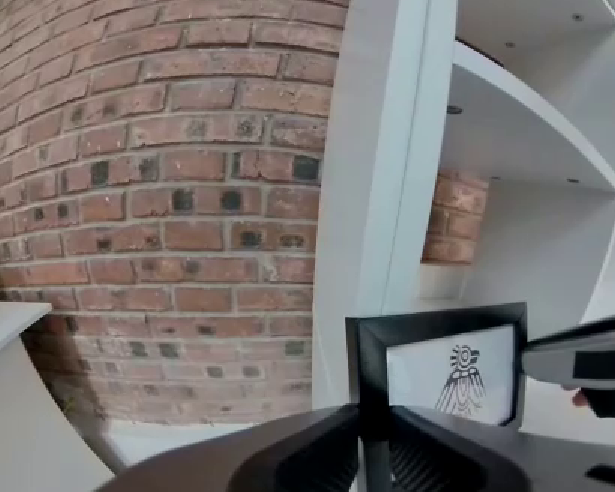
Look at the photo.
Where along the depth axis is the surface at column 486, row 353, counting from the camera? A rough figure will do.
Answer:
In this image, the depth of the surface at column 486, row 353 is roughly 10 centimeters.
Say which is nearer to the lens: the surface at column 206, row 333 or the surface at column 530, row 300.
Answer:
Between the surface at column 206, row 333 and the surface at column 530, row 300, the one closer to the camera is the surface at column 530, row 300.
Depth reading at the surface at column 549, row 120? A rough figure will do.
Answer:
The camera's distance to the surface at column 549, row 120 comes out to 9 centimeters.
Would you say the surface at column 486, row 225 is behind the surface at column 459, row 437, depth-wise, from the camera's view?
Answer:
Yep
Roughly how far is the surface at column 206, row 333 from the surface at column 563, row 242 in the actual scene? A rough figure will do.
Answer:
From the surface at column 206, row 333 to the surface at column 563, row 242 it is 62 centimeters.
